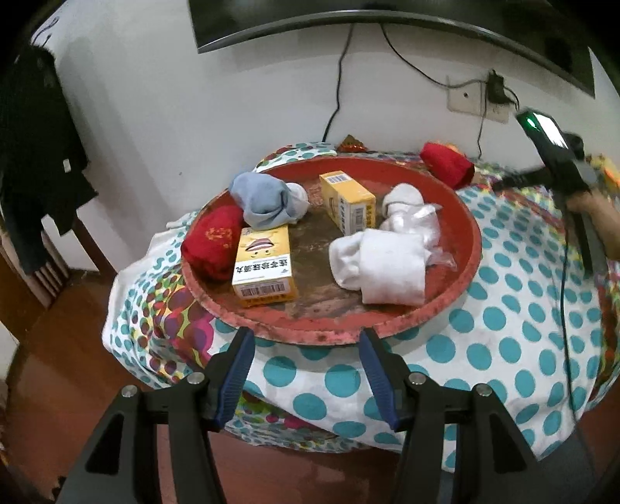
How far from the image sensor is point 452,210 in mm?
242

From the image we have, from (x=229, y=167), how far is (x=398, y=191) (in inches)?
19.62

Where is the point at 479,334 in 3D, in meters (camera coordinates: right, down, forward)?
(0.142, 0.055, 0.152)

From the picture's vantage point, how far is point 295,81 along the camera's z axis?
40.9 cm

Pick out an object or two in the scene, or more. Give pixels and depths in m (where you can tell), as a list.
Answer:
- dotted cloth (503, 349)
- red sock roll (211, 248): 0.205 m
- dark screen (348, 19)
- round red tray (465, 216): 0.211 m

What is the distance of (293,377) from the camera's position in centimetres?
15.7

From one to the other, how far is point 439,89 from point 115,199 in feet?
3.886

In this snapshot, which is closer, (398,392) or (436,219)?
(398,392)

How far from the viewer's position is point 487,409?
0.166ft

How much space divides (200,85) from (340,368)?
665mm

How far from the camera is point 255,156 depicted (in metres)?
0.563

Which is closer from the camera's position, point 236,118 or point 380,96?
point 380,96

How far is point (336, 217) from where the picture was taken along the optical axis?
0.272m

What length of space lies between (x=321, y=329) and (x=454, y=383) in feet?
0.369

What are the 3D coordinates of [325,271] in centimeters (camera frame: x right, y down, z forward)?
(1.9, 0.4, 22.9)

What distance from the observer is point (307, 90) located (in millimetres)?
421

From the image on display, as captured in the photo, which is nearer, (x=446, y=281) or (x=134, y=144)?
(x=446, y=281)

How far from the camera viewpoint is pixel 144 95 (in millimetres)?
442
